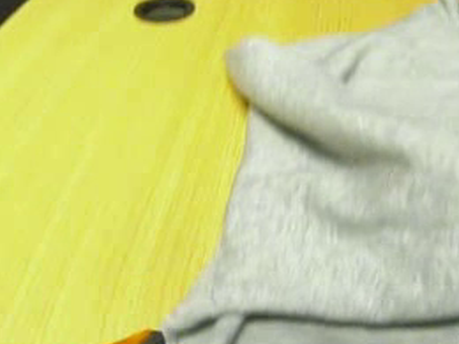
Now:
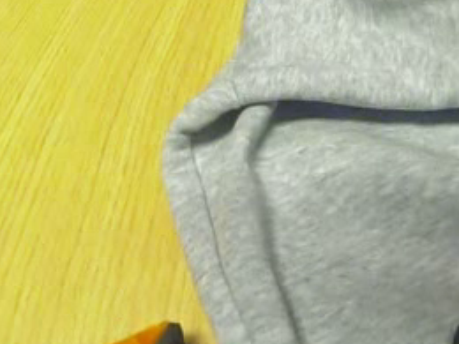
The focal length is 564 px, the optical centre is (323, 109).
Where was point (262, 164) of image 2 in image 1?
out of view
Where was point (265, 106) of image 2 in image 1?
[238, 316]
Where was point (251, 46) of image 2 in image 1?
[229, 255]
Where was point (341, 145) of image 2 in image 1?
out of view
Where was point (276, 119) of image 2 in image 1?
[247, 322]
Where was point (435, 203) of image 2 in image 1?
out of view
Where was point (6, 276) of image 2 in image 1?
out of view
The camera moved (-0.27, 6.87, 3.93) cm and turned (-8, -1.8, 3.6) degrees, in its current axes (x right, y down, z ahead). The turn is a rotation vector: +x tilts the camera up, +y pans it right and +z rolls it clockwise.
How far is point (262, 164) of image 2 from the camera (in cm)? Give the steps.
Match in image 1: out of view, so can't triangulate
Estimated depth ≈ 18.6 cm
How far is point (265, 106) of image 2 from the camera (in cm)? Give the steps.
Match in image 1: (238, 316)
Lens distortion: too large to triangulate
Estimated depth ≈ 19.5 cm
